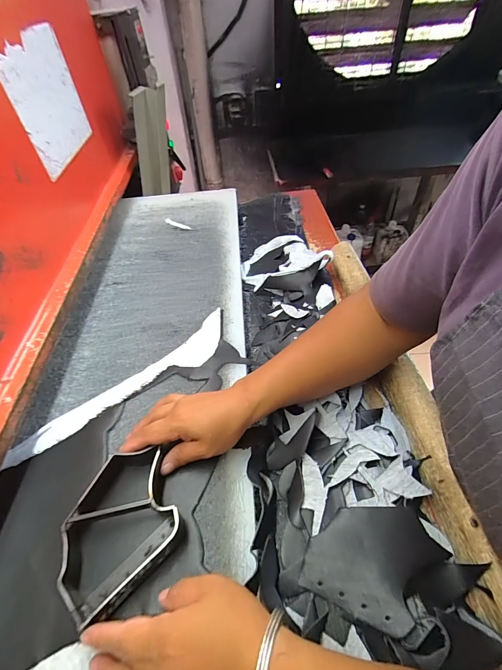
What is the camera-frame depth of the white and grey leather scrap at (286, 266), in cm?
63.1
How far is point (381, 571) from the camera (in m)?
0.31
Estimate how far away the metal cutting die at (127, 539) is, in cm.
32.5
